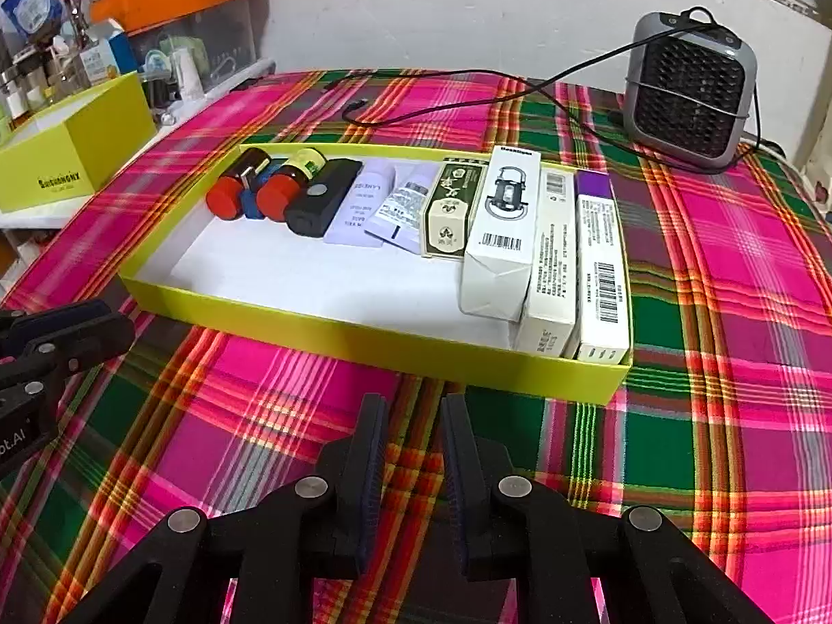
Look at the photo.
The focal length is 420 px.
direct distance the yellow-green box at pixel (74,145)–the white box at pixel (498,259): 17.8 inches.
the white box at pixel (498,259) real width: 1.2 inches.
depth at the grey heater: 10.8 inches.
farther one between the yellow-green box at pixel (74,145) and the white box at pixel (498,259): The yellow-green box.
